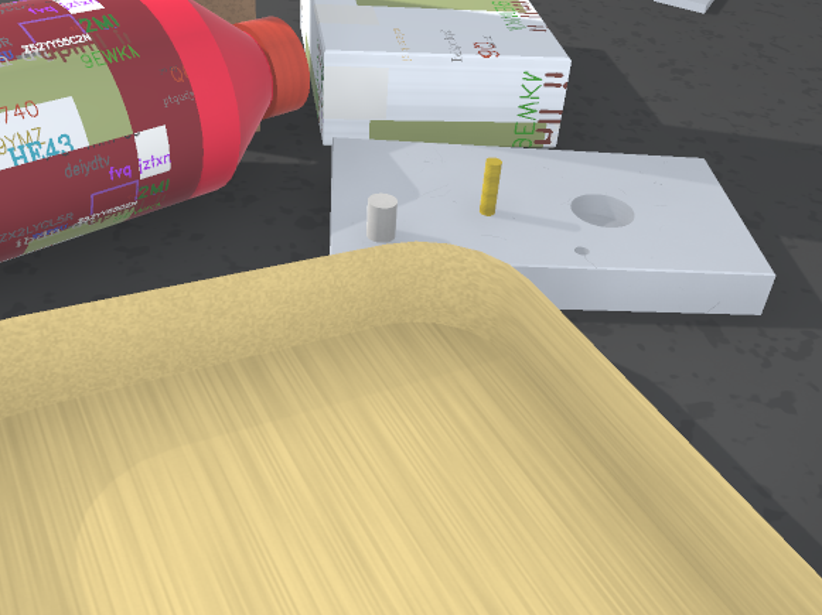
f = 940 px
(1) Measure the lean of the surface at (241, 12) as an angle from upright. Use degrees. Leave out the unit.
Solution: 0
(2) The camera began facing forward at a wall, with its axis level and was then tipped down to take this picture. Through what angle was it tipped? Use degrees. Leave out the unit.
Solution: 36
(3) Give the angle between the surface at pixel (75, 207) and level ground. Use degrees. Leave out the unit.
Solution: 73
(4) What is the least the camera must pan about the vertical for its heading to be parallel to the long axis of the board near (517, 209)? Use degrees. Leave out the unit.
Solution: 84
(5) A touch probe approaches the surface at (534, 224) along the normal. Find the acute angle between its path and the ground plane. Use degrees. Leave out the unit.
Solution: 90
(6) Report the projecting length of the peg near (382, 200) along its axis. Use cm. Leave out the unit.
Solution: 1
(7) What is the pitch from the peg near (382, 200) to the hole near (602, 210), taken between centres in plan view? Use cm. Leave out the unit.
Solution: 7
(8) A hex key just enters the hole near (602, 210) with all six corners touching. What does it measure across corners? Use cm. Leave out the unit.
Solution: 2
